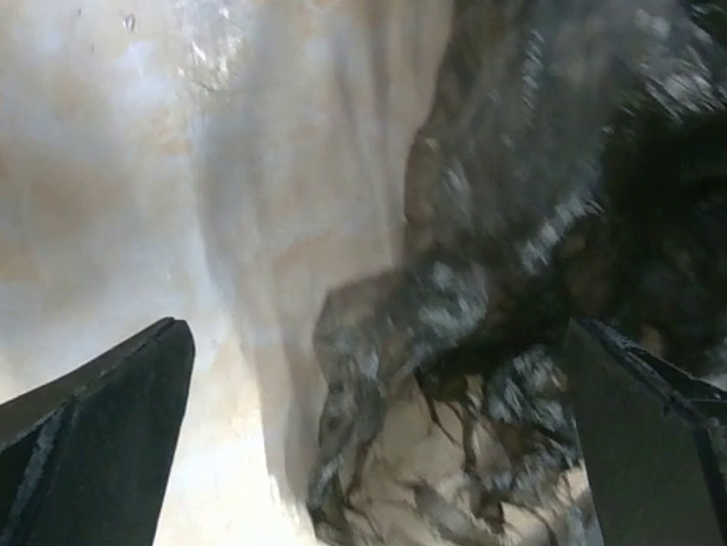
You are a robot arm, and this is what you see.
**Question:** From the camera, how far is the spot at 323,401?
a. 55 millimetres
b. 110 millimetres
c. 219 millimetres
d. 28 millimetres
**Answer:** c. 219 millimetres

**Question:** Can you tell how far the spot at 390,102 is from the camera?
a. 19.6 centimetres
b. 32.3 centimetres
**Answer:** a. 19.6 centimetres

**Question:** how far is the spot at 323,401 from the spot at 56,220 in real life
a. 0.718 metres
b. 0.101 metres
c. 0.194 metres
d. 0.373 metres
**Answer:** b. 0.101 metres

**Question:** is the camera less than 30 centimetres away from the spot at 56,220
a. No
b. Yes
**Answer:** b. Yes

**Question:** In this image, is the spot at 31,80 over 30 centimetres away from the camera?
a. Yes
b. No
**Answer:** b. No

